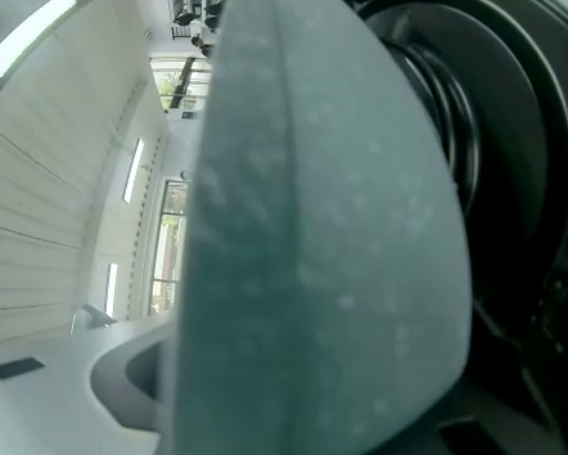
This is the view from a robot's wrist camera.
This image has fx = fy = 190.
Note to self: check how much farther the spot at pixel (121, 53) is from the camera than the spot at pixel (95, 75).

Around 1.1 feet

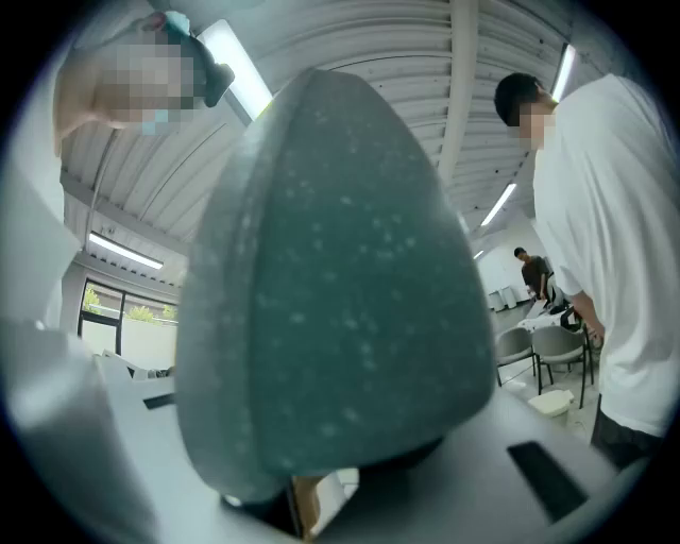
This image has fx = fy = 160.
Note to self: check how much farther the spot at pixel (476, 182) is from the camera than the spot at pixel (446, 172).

Around 1.4 feet

